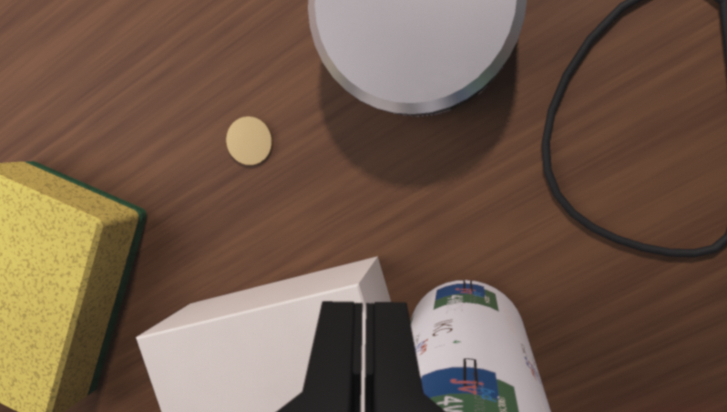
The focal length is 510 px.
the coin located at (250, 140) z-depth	25.1 cm
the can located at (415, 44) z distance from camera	19.8 cm
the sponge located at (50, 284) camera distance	24.3 cm
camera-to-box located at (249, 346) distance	21.5 cm
